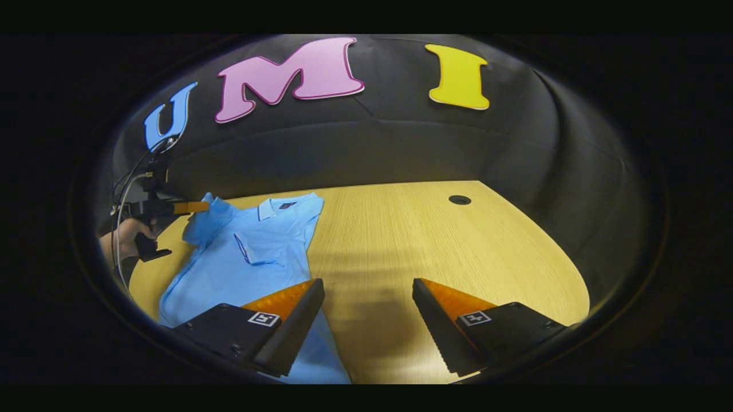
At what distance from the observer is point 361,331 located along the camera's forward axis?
0.163m

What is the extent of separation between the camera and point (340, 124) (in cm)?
36.2

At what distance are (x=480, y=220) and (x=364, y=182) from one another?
1.188 feet

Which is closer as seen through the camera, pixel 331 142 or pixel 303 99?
pixel 303 99

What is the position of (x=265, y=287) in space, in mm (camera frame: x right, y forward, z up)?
(-160, 217, -122)

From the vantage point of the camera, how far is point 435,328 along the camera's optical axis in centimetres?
8.5

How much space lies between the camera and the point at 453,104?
0.953ft

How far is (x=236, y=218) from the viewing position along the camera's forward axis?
1.347 feet

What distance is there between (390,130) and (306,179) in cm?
31.1

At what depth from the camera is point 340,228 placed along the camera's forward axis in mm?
355

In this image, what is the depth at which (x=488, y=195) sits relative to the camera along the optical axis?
0.413 meters

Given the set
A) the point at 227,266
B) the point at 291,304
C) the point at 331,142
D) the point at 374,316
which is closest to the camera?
the point at 291,304

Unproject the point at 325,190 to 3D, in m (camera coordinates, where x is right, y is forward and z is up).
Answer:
(-0.131, 0.533, 0.104)

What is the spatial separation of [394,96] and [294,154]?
12.81 inches

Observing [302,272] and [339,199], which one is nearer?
[302,272]

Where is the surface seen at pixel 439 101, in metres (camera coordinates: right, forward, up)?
(0.181, 0.292, 0.335)

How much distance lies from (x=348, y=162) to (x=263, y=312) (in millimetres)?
470

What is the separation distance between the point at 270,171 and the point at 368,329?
54.3 cm

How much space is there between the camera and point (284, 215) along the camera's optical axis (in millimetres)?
404

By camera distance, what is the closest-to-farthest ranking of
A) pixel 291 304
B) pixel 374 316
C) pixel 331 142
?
pixel 291 304 < pixel 374 316 < pixel 331 142

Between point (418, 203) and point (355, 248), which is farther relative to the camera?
point (418, 203)

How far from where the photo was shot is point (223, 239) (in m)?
0.318

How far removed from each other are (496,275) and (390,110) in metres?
0.443
